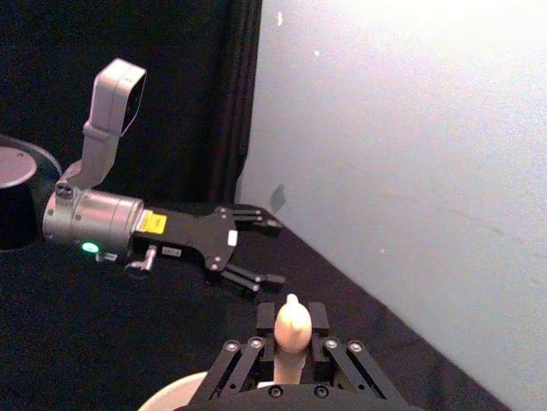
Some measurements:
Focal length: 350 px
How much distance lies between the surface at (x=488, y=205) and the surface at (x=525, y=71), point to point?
149 millimeters
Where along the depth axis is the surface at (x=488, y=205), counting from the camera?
406 millimeters
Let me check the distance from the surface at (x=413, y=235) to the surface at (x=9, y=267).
552 millimeters
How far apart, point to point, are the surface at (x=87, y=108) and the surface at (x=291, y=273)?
632 millimeters
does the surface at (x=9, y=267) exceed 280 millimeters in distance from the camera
yes
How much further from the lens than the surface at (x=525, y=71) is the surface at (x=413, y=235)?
130 millimeters
